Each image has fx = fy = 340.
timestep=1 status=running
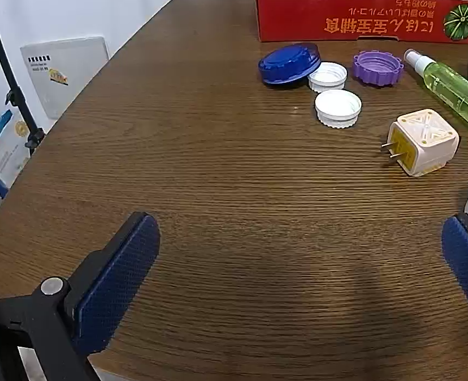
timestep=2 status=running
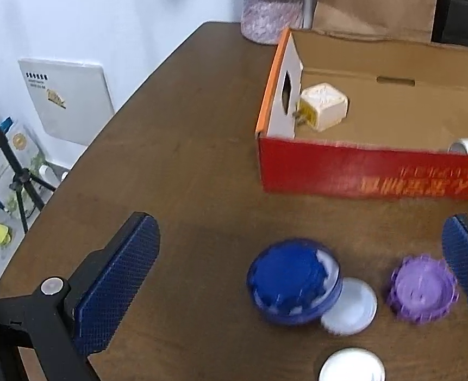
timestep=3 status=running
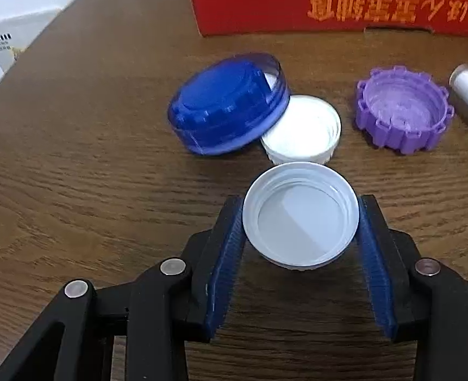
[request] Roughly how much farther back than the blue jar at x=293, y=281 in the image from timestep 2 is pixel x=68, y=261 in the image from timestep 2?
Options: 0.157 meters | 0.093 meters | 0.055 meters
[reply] 0.055 meters
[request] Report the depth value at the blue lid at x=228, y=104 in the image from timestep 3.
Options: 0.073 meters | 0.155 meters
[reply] 0.155 meters
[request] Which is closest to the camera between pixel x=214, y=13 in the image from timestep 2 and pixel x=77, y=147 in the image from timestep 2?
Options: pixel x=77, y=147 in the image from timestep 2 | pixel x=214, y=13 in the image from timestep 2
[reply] pixel x=214, y=13 in the image from timestep 2
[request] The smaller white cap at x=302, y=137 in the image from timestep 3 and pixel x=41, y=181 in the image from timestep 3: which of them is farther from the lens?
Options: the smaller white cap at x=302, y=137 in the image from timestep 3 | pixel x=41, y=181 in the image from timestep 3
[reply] pixel x=41, y=181 in the image from timestep 3
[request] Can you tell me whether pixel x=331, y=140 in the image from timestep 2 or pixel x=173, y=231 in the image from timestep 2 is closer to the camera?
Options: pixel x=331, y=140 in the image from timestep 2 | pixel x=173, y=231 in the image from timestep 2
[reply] pixel x=173, y=231 in the image from timestep 2
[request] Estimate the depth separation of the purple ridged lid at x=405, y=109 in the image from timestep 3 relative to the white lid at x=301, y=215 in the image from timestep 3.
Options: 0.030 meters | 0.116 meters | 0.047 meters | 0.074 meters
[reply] 0.047 meters
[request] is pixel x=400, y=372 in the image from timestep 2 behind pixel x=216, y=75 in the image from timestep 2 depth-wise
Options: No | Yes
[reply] No
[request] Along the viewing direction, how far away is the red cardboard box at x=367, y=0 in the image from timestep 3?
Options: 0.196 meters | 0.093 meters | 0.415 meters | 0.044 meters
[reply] 0.196 meters
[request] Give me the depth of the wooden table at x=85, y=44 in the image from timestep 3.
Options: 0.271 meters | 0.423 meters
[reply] 0.271 meters
